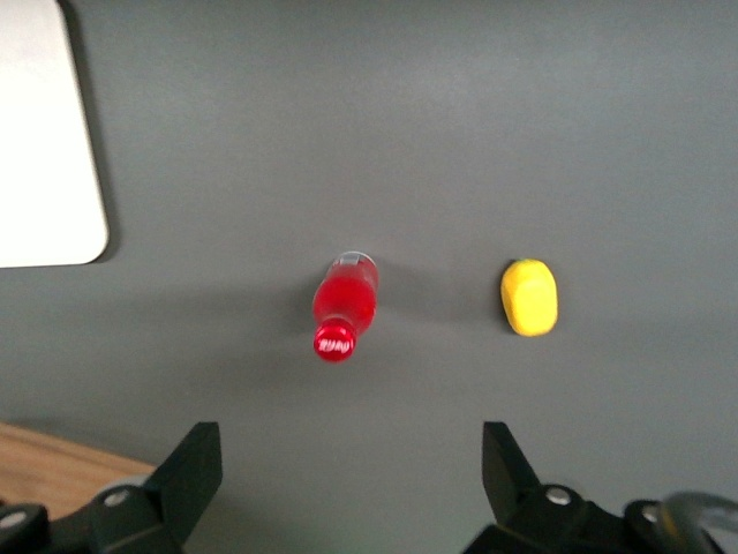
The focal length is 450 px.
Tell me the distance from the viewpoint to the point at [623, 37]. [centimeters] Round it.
Around 41 cm.
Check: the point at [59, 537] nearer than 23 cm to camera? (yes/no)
Yes
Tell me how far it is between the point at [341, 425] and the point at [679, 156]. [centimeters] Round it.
Just about 46 cm.
